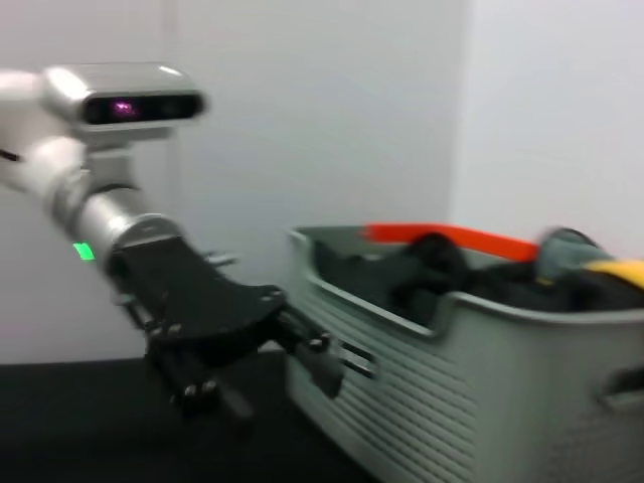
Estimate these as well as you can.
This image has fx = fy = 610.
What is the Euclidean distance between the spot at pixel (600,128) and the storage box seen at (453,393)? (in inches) Roughly 14.0 inches.
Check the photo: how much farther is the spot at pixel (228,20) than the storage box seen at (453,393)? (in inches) Roughly 11.4 inches.
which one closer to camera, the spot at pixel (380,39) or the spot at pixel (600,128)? The spot at pixel (600,128).
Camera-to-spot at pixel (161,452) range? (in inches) Roughly 21.8 inches.
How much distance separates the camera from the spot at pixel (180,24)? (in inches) Roughly 28.1 inches.
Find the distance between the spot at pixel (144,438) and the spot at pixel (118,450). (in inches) Roughly 1.1 inches.
